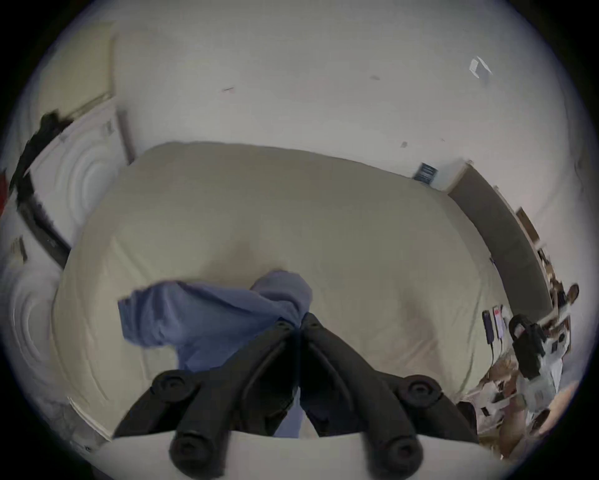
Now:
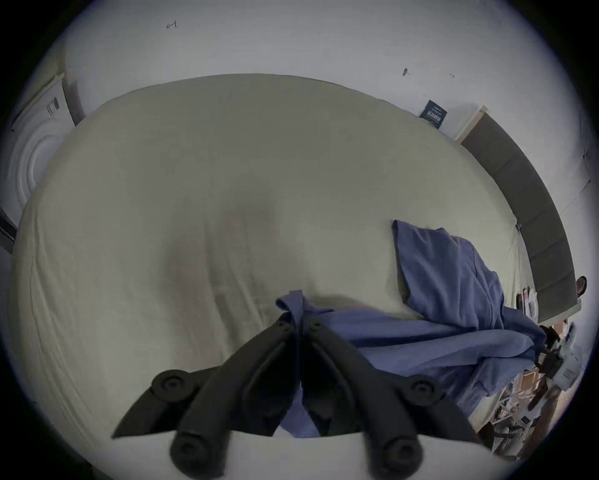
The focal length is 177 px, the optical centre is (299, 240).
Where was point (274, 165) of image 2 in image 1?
[332, 252]
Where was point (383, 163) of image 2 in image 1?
[382, 243]
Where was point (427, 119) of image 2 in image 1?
[419, 179]
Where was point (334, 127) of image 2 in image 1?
[356, 220]
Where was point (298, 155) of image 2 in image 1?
[341, 245]
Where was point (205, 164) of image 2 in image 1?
[301, 251]
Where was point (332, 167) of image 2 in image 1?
[357, 251]
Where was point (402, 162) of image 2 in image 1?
[393, 238]
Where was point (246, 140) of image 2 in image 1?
[315, 235]
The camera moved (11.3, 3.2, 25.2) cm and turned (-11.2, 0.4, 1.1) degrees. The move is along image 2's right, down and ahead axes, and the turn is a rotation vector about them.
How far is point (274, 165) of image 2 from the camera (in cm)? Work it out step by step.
In image 1: (332, 252)
Lens distortion: small
With the camera's turn undone = (332, 252) rotated by (11.2, -0.4, -1.1) degrees = (331, 217)
Disparity in x = 331 - 274 = 57 px
Pixels from centre = 331 - 299 = 32 px
Depth = (focal length * move right - pixels from centre * move ahead) / disparity = (177 * 11.3 - 32 * 25.2) / 57 = (2000.1 - 806.4) / 57 = 1193.7 / 57 = 20.9 cm
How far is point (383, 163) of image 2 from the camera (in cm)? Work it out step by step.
In image 1: (382, 243)
Lens distortion: too large to triangulate
Estimated depth ~ 26.1 cm
